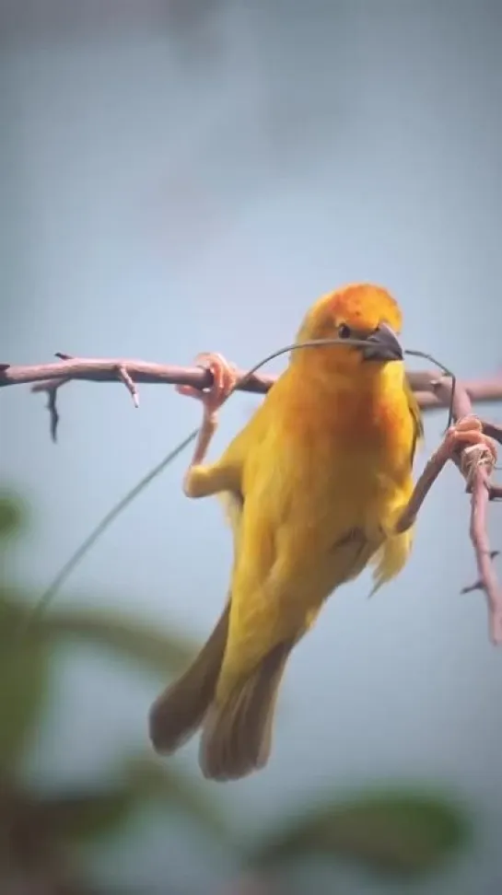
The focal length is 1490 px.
Looking at the picture, what's the actual width of the yellow bird seen at [297, 516]?
Approx. 5.9 cm.

How long is the yellow bird seen at [297, 516] in actual size?
Approx. 13.3 cm.

Let me know the depth of the yellow bird seen at [297, 516].
Approx. 38.3 cm.

